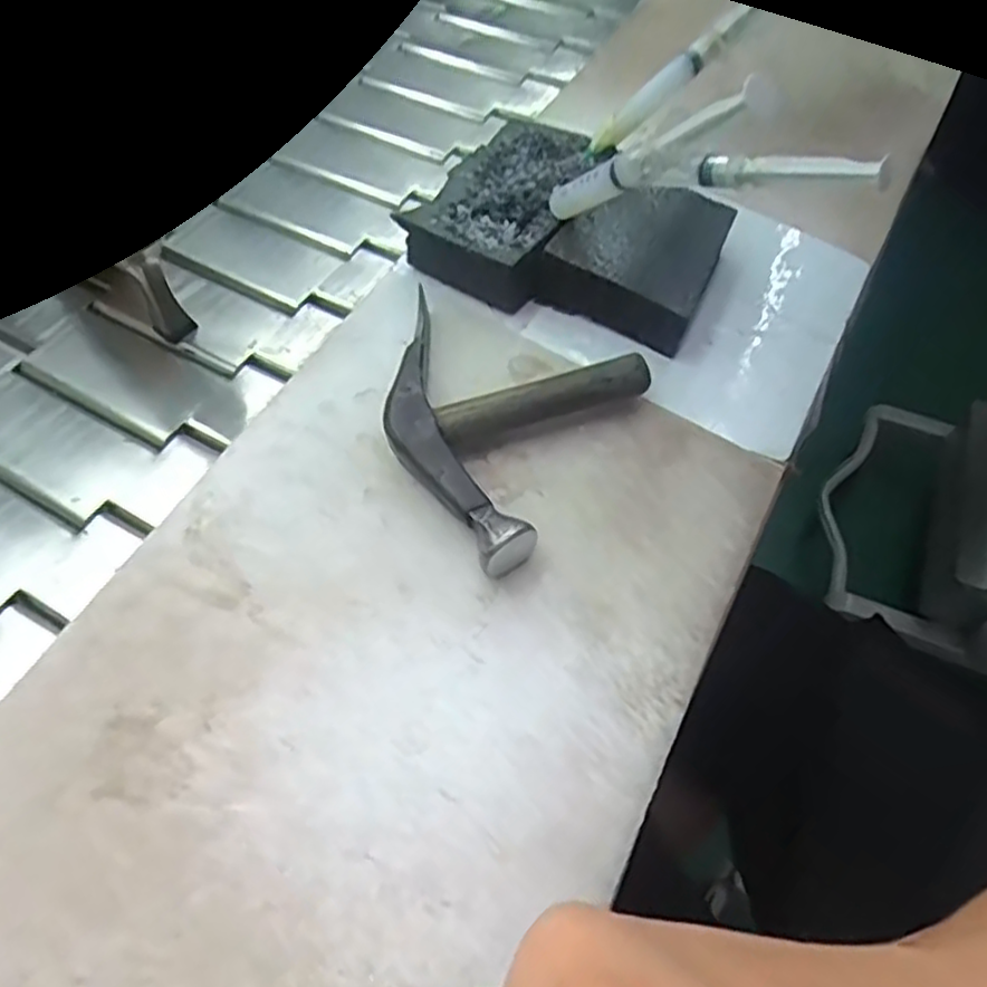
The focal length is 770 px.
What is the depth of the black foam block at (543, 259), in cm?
45.0
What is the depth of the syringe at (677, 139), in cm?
35.4
